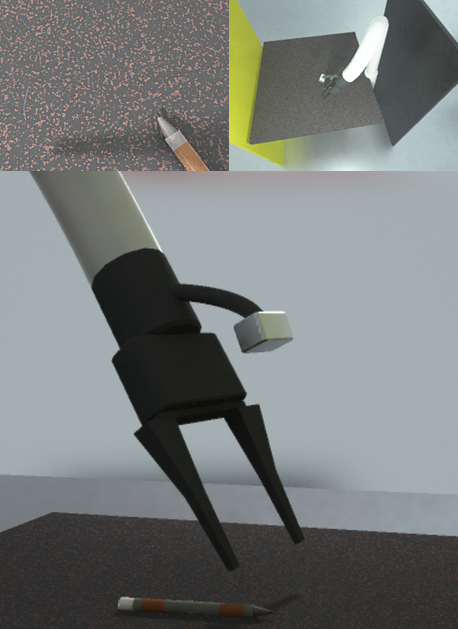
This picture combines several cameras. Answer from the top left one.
the point at column 143, row 37 or the point at column 24, row 170 nearer camera ... point at column 24, row 170
sensor-to-point at column 207, row 81 distance (millimeters) ... 200
the point at column 56, row 29 range from camera (millimeters) ... 199
camera depth of the point at column 101, row 98 (millimeters) ... 191
estimated 3D distance, the point at column 143, row 37 to the point at column 24, row 170 (millimeters) ... 100
